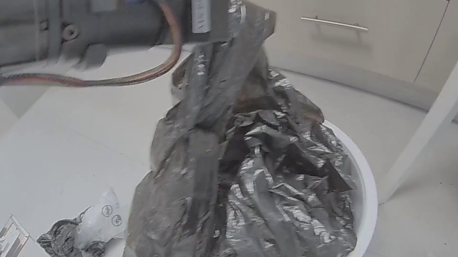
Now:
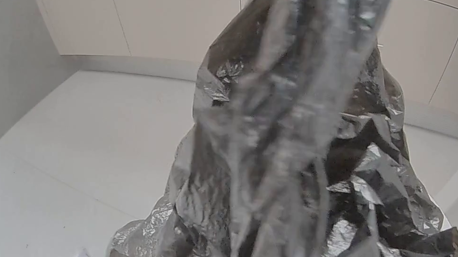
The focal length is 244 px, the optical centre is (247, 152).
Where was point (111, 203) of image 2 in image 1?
[133, 156]
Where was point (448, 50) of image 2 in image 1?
[430, 35]
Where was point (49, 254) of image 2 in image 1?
[80, 197]
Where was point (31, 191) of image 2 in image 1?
[64, 147]
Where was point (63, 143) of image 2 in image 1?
[91, 107]
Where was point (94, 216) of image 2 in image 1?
[118, 166]
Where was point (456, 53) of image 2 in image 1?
[438, 39]
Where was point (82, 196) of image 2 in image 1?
[109, 150]
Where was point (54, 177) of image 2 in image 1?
[84, 135]
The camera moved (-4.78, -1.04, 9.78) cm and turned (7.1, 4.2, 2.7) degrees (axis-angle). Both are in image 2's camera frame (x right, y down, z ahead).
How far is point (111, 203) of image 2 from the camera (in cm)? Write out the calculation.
Match in image 1: (133, 156)
Lens distortion: too large to triangulate
Estimated depth ≈ 47.3 cm
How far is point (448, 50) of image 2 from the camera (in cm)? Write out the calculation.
Match in image 1: (430, 35)
Lens distortion: too large to triangulate
Estimated depth ≈ 38.3 cm
